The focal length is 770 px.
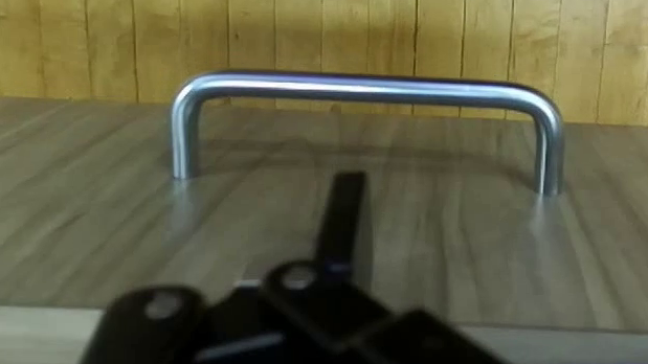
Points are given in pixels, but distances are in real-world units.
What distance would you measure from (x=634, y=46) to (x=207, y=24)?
0.523 metres

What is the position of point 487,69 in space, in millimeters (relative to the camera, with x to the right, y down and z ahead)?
(202, -139, 926)

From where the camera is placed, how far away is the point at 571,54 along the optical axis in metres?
0.905

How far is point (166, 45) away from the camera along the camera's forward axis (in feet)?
3.170

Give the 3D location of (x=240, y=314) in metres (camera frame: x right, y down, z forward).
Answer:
(-0.012, 0.020, 0.121)

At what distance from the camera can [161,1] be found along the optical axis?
94.9 centimetres

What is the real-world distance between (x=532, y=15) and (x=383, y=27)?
182 mm

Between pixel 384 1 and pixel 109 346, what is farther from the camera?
pixel 384 1

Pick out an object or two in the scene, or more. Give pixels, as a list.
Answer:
- metal bar handle [369,85]

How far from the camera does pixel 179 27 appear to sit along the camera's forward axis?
37.69 inches

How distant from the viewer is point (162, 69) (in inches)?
38.45

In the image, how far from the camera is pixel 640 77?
902 millimetres

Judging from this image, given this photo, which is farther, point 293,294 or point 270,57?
point 270,57

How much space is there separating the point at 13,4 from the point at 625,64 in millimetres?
748

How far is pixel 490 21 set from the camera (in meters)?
0.906

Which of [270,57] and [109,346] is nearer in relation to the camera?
[109,346]

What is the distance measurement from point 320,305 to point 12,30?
38.18 inches

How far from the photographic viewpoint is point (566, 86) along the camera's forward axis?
3.014 feet
